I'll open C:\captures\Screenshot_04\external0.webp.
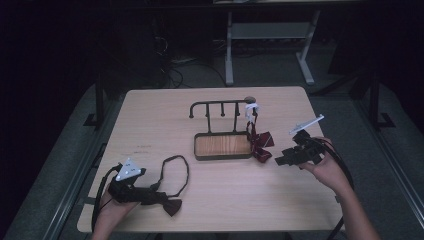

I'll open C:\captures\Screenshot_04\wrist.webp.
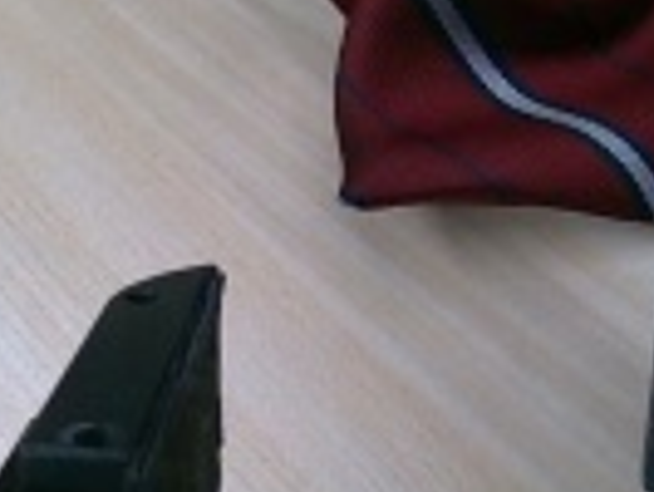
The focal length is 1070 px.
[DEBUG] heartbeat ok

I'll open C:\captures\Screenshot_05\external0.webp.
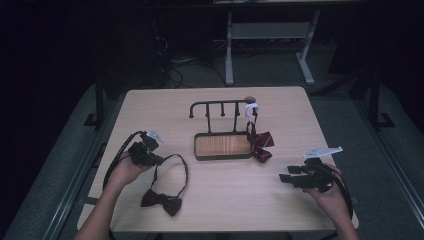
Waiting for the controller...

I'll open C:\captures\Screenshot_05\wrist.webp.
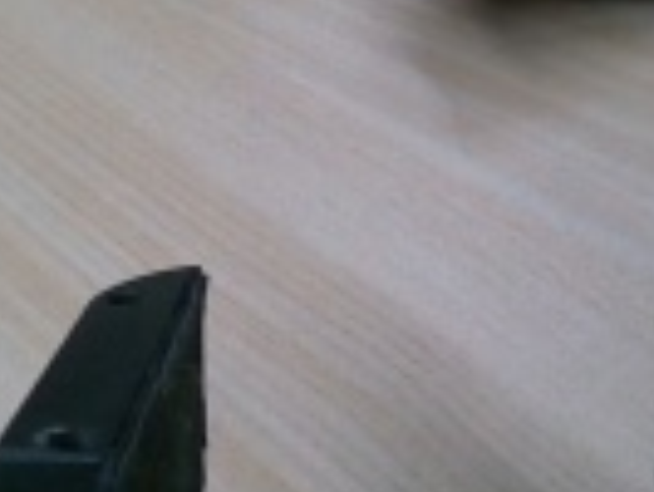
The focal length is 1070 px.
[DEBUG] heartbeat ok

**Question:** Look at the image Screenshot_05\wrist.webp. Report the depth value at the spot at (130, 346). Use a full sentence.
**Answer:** Seen from the camera, the spot at (130, 346) lies at a depth of 9 cm.

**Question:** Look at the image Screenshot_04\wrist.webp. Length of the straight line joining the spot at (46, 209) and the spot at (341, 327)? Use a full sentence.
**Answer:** Measured in 3D, the distance from the spot at (46, 209) to the spot at (341, 327) is 6 cm.

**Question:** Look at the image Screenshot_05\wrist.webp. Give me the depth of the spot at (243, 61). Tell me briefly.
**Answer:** The spot at (243, 61) sits 19 cm from the camera.

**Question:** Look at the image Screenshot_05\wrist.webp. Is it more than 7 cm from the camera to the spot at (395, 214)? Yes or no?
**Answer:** yes

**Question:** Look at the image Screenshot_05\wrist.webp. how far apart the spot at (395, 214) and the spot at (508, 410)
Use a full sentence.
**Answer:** The real-world distance between the spot at (395, 214) and the spot at (508, 410) is approximately 4 cm.

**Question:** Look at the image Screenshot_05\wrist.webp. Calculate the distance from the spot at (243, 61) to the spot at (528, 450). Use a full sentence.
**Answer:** The spot at (528, 450) lies at a distance from the spot at (243, 61) of about 9 cm.

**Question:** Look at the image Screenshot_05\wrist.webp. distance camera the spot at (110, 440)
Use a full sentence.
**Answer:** Looking through the camera, the spot at (110, 440) is about 7 cm away.

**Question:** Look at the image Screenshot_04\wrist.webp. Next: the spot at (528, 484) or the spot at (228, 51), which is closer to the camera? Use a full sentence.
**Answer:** Depth-wise, of the spot at (528, 484) and the spot at (228, 51), the nearer is the spot at (528, 484).

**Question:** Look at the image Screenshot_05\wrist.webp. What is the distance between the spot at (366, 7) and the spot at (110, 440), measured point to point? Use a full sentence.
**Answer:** The direct distance between the spot at (366, 7) and the spot at (110, 440) works out to 13 cm.

